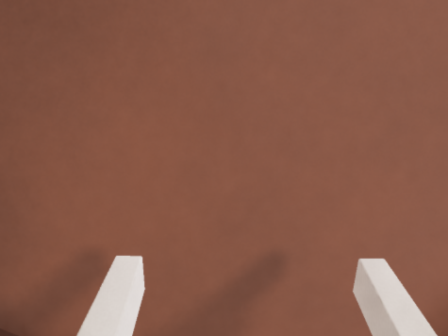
> how far behind the tray at pixel (x=224, y=150), depth-wise, is point (x=441, y=304), in centimeters?
approx. 3.0 centimetres
> Estimate how far from the lens point (x=259, y=205) is. Report lengths in centimeters.
approx. 16.6 centimetres
> What is the depth value of point (x=209, y=251), in centimeters?
approx. 17.5 centimetres
> For this image, is point (x=269, y=124) less than 8 centimetres away from the camera? Answer yes or no.
no
> Now find how far point (x=269, y=124) is from the tray at pixel (x=224, y=150). Report lengths in centimeters.
approx. 2.1 centimetres
> distance camera point (x=109, y=190)
Report lengths in centimeters.
approx. 16.3 centimetres
